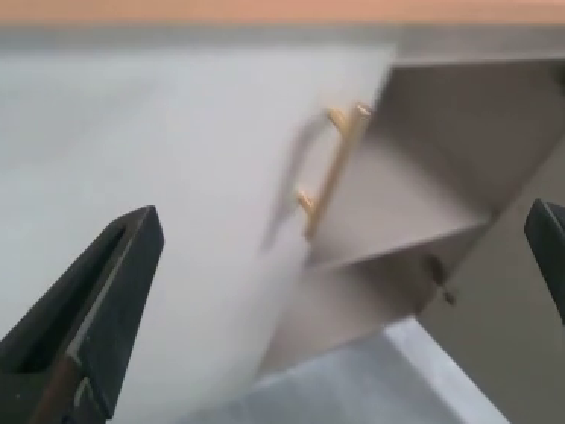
Relative to the camera, the point at (22, 234) sits at a depth of 0.307 m.
From the viewpoint of this photo, the point at (359, 64) is 0.337 m away.
When the point at (353, 374) and the point at (102, 120) are compared by camera distance, the farther is the point at (353, 374).
Between the point at (219, 46) and the point at (471, 149), the object deeper in the scene is the point at (471, 149).
Along the camera's viewing axis, the point at (459, 298) is 0.832 m out.
